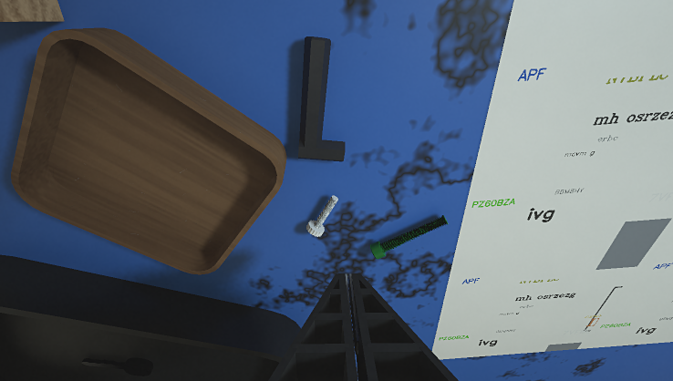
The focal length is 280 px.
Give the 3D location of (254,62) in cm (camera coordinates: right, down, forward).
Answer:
(-3.3, -5.1, 11.4)

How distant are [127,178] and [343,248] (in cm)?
11.6

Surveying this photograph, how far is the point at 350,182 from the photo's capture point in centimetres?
14.5

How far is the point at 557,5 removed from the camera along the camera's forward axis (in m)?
0.11

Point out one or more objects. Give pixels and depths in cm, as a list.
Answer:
- tray (140, 151): 12.6 cm
- bolt (316, 224): 14.9 cm
- hex key (315, 103): 11.5 cm

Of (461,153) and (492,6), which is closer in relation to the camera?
(492,6)

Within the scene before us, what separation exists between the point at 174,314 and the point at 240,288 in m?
0.04

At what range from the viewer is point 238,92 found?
4.69 inches

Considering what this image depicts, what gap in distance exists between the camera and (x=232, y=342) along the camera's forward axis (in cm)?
16.4

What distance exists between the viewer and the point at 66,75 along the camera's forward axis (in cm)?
10.5

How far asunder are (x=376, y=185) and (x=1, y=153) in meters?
0.17

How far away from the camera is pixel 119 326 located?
14.7cm

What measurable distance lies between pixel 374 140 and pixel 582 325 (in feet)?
0.77

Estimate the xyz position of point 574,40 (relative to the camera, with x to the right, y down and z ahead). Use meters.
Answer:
(0.094, -0.059, 0.119)

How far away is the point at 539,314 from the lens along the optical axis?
21.3 centimetres

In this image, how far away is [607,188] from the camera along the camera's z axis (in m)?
0.16
